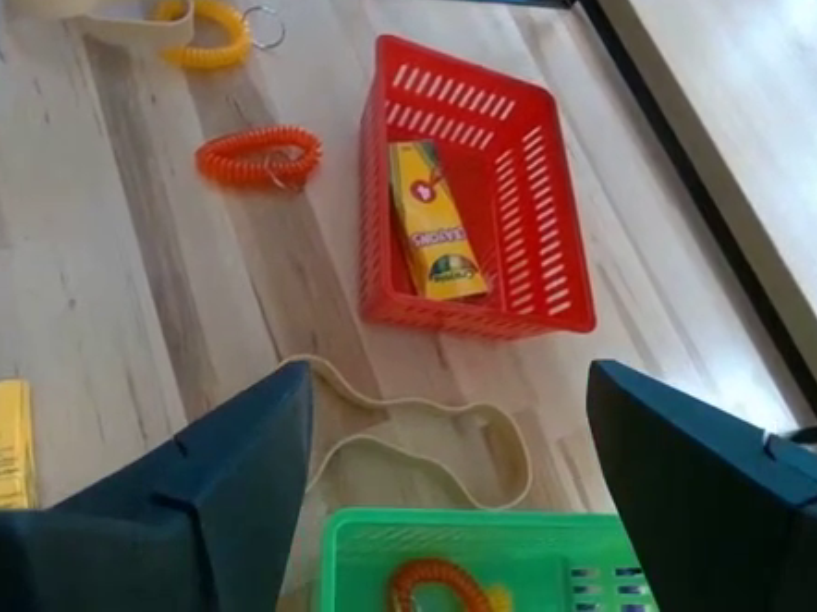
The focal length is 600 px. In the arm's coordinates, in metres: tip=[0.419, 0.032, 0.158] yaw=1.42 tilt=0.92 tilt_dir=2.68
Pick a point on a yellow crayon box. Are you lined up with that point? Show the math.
Yellow crayon box: at (431, 224)
Spot straight below the gripper: (278, 506)
Error right in the image ≈ 0.062 m
Error up in the image ≈ 0.142 m
Image right, in the arm's axes = (cos(yaw), sin(yaw)) = (cos(1.42), sin(1.42)) = (0.150, 0.989)
Image up, in the arm's axes = (-sin(yaw), cos(yaw)) = (-0.989, 0.150)
Move = error right * image right + error up * image up = 0.062 * (0.150, 0.989) + 0.142 * (-0.989, 0.150) = (-0.131, 0.083) m
New position = tip + move = (0.419, 0.032) + (-0.131, 0.083) = (0.288, 0.115) m
Distance to move = sqrt((-0.131)^2 + 0.083^2) = 0.155 m
Lined up (within 0.02 m)? 0.155 >= 0.02, so no
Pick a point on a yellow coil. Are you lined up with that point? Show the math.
Yellow coil: at (209, 30)
Spot straight below the gripper: (278, 506)
Error right in the image ≈ -0.068 m
Error up in the image ≈ 0.246 m
Image right, in the arm's axes = (cos(yaw), sin(yaw)) = (cos(1.42), sin(1.42)) = (0.150, 0.989)
Image up, in the arm's axes = (-sin(yaw), cos(yaw)) = (-0.989, 0.150)
Move = error right * image right + error up * image up = -0.068 * (0.150, 0.989) + 0.246 * (-0.989, 0.150) = (-0.253, -0.030) m
New position = tip + move = (0.419, 0.032) + (-0.253, -0.030) = (0.166, 0.002) m
Distance to move = sqrt((-0.253)^2 + (-0.030)^2) = 0.255 m
Lined up (within 0.02 m)? 0.255 >= 0.02, so no
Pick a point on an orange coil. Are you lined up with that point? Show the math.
Orange coil: at (259, 156)
Spot straight below the gripper: (278, 506)
Error right in the image ≈ -0.030 m
Error up in the image ≈ 0.168 m
Image right, in the arm's axes = (cos(yaw), sin(yaw)) = (cos(1.42), sin(1.42)) = (0.150, 0.989)
Image up, in the arm's axes = (-sin(yaw), cos(yaw)) = (-0.989, 0.150)
Move = error right * image right + error up * image up = -0.030 * (0.150, 0.989) + 0.168 * (-0.989, 0.150) = (-0.171, -0.004) m
New position = tip + move = (0.419, 0.032) + (-0.171, -0.004) = (0.248, 0.028) m
Distance to move = sqrt((-0.171)^2 + (-0.004)^2) = 0.171 m
Lined up (within 0.02 m)? 0.171 >= 0.02, so no
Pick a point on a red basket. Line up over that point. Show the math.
Red basket: at (542, 263)
Spot straight below the gripper: (278, 506)
Error right in the image ≈ 0.124 m
Error up in the image ≈ 0.128 m
Image right, in the arm's axes = (cos(yaw), sin(yaw)) = (cos(1.42), sin(1.42)) = (0.150, 0.989)
Image up, in the arm's axes = (-sin(yaw), cos(yaw)) = (-0.989, 0.150)
Move = error right * image right + error up * image up = 0.124 * (0.150, 0.989) + 0.128 * (-0.989, 0.150) = (-0.108, 0.142) m
New position = tip + move = (0.419, 0.032) + (-0.108, 0.142) = (0.311, 0.174) m
Distance to move = sqrt((-0.108)^2 + 0.142^2) = 0.178 m
Already lined up (within 0.02 m)? 0.178 >= 0.02, so no
